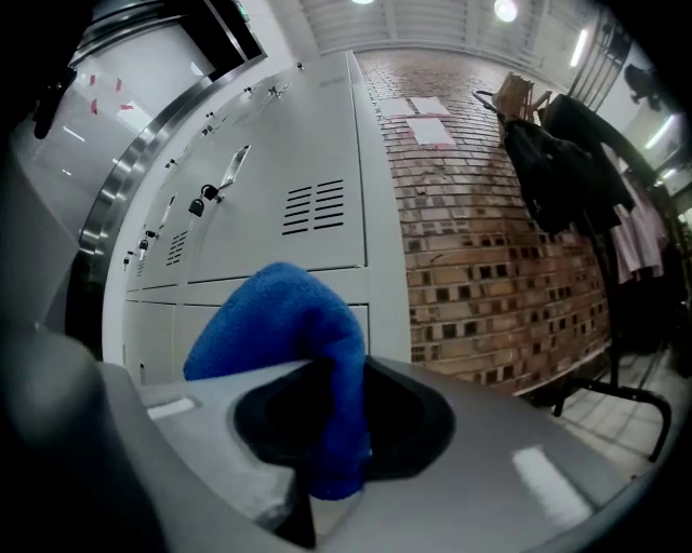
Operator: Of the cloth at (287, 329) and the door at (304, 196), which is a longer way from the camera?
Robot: the door
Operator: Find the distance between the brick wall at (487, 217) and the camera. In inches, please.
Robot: 21in
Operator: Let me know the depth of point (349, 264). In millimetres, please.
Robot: 137mm
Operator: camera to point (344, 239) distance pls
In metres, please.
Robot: 0.14m
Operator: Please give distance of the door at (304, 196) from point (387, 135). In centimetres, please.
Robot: 96cm
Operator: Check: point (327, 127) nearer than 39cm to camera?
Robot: yes
